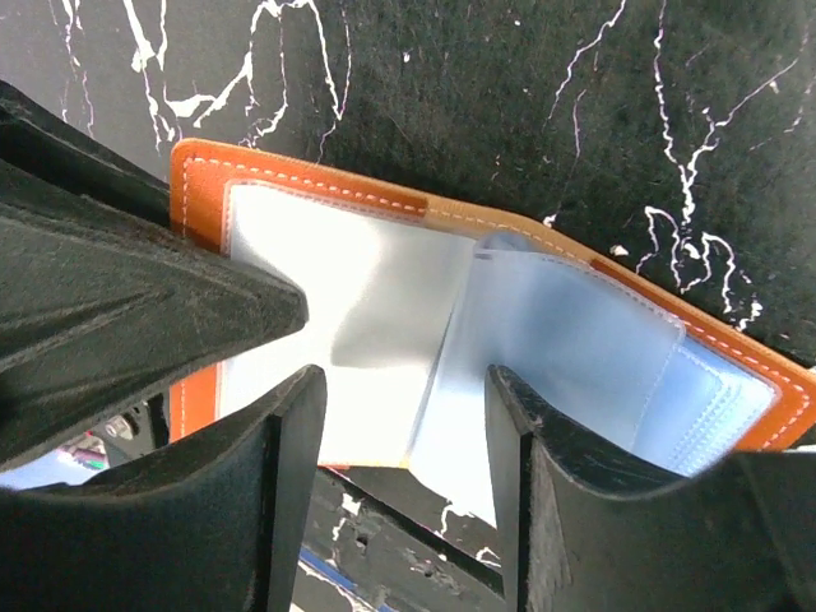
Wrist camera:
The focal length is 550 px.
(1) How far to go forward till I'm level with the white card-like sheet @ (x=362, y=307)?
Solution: 11 millimetres.
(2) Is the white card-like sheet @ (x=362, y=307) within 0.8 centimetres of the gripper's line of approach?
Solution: No.
